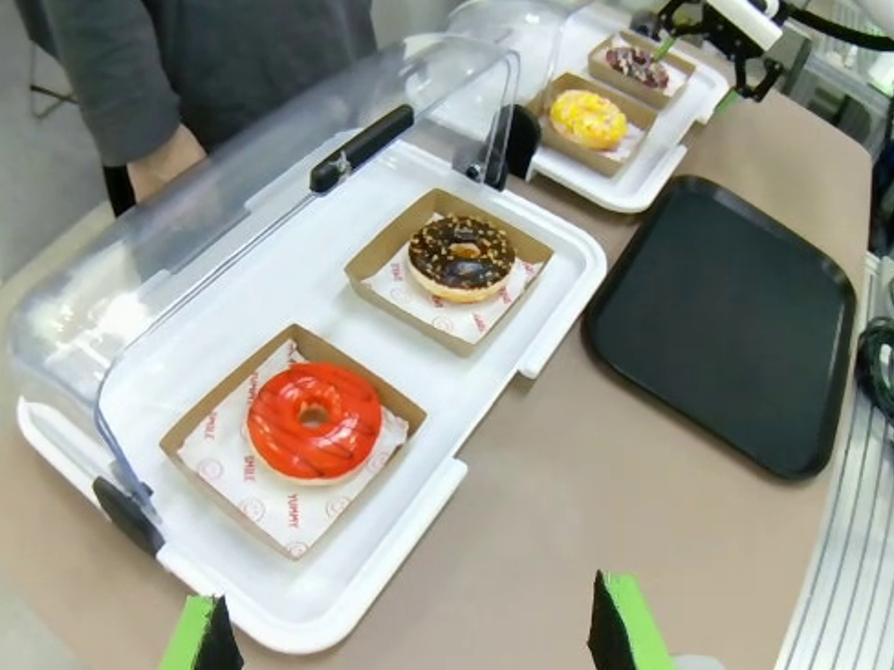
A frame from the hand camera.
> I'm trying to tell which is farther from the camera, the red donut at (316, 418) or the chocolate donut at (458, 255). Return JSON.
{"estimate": "chocolate donut"}
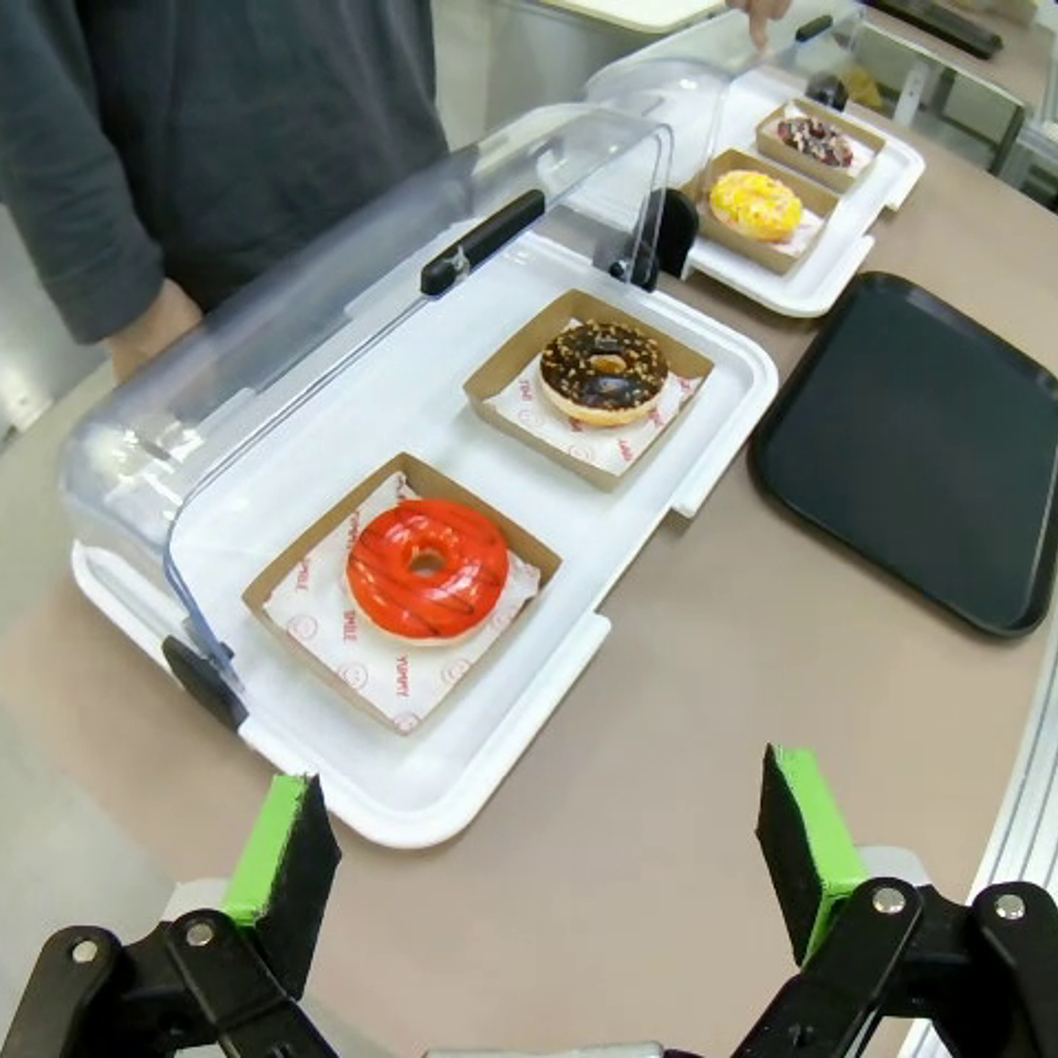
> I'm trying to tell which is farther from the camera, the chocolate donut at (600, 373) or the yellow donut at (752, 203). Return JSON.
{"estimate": "yellow donut"}
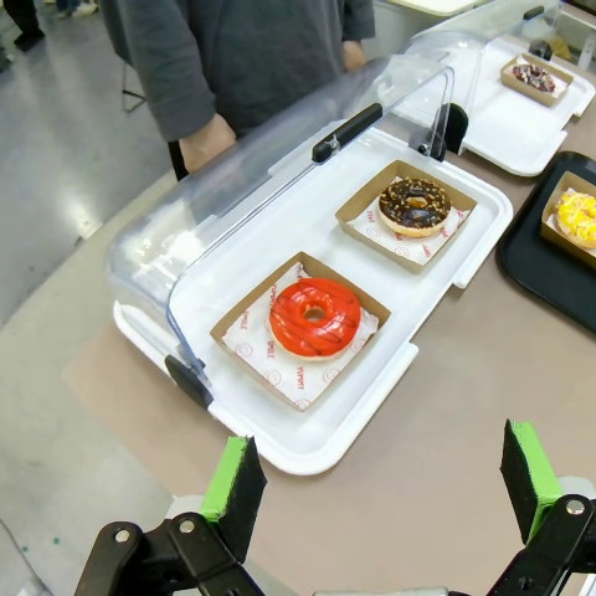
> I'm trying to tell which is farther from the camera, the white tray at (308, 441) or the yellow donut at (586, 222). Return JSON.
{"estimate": "yellow donut"}
